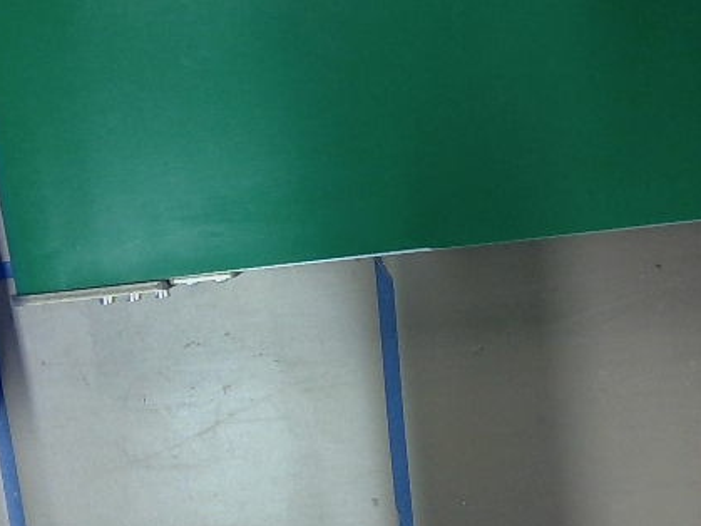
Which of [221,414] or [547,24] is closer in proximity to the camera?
[547,24]

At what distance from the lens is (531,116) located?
37.8cm

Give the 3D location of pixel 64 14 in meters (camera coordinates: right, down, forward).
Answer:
(-0.135, -0.117, 0.375)

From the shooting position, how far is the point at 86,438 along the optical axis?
46.7cm

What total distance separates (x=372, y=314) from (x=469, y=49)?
6.32 inches

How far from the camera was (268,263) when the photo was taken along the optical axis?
38.4 centimetres

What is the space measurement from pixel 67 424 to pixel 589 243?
32.9 centimetres

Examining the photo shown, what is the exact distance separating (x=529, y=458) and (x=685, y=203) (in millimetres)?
178

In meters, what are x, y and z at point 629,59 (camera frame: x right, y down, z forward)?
(0.134, -0.097, 0.376)

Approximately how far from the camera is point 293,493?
1.537 ft

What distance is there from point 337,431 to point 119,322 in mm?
145

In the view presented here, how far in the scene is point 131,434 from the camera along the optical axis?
46.7 centimetres

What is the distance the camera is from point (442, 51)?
14.81 inches

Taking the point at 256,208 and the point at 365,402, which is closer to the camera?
the point at 256,208

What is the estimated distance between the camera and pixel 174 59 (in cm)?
37.8

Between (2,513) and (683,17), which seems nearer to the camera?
(683,17)

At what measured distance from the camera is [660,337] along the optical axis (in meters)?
0.455

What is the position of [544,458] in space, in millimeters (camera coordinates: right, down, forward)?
(118, 118, 463)

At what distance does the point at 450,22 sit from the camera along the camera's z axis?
1.229ft

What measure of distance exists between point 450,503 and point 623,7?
0.292 m

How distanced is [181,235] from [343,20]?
0.424 feet
